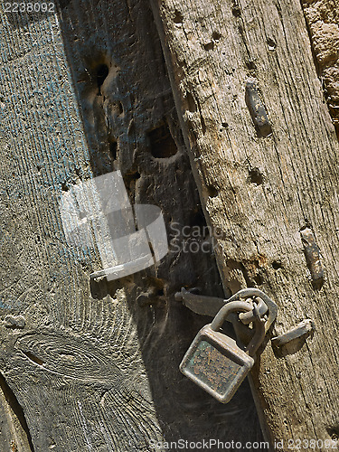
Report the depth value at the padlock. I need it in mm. 511 mm
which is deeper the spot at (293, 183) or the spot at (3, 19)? the spot at (3, 19)
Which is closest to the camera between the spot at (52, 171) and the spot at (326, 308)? the spot at (326, 308)
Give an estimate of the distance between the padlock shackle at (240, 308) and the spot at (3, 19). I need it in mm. 370 mm
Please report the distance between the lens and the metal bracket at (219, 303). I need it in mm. 548 mm
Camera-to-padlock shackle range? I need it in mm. 513 mm
